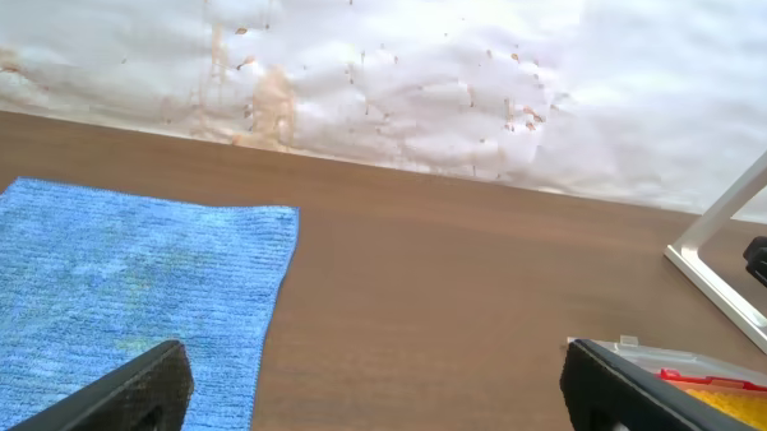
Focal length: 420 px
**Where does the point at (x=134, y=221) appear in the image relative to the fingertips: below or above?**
above

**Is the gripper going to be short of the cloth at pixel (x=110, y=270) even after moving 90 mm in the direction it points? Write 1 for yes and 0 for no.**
1

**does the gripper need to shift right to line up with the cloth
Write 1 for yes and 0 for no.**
0

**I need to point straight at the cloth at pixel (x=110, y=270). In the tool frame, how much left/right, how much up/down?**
228 mm left, 124 mm down

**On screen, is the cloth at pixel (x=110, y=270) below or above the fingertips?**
above

